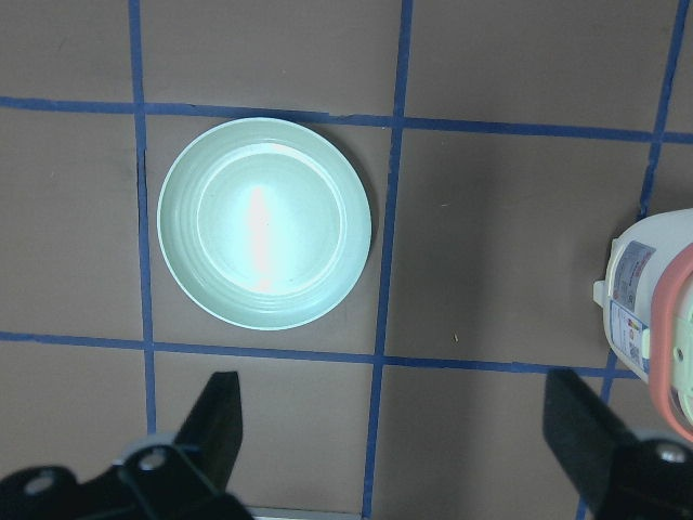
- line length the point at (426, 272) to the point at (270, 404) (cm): 21.3
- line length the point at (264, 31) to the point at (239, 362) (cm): 32.1
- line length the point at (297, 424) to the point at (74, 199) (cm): 31.7
